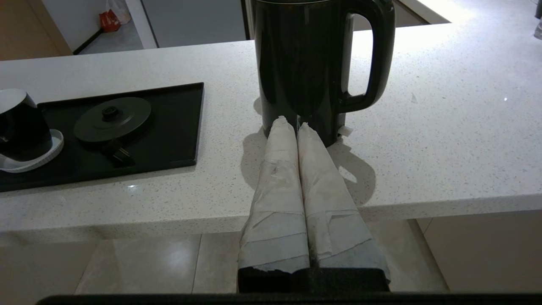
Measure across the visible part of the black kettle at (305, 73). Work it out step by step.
Real size ≈ 15.3 cm
Edges: (258, 73), (388, 73)
Size in pixels = 388 − 258 = 130 px
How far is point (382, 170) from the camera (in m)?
0.35
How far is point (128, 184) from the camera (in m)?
0.37
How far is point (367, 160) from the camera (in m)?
0.37
